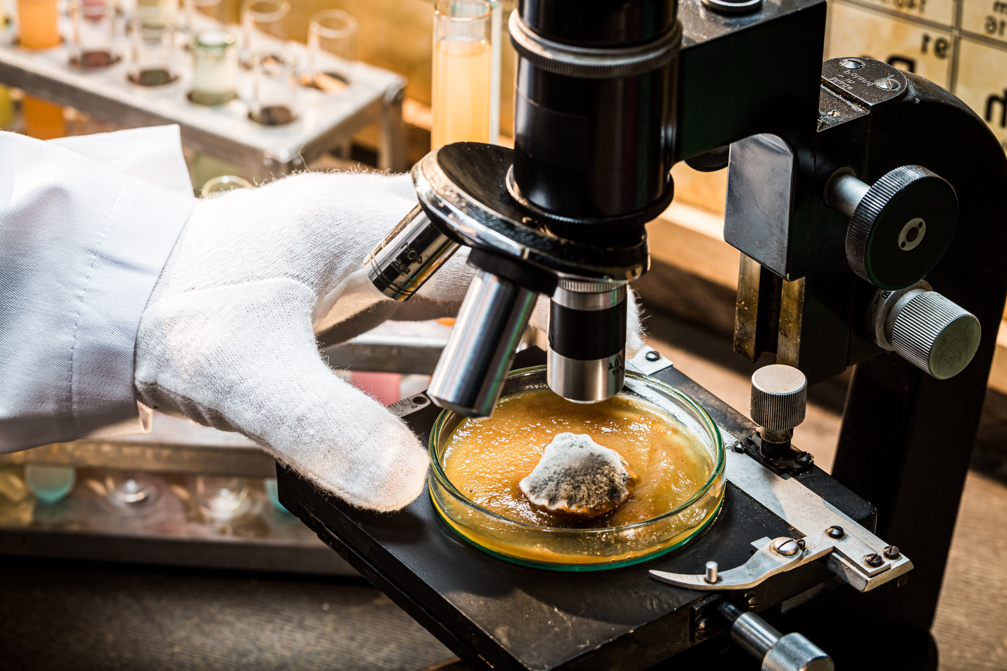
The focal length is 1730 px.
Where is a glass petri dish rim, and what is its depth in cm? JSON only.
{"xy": [604, 528], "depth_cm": 49.7}
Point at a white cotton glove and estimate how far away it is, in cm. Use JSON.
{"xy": [275, 322], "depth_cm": 52.6}
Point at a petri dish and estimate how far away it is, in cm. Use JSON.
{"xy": [583, 537], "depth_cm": 49.7}
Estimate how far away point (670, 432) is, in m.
0.545
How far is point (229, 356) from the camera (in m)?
0.515
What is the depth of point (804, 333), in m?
0.518
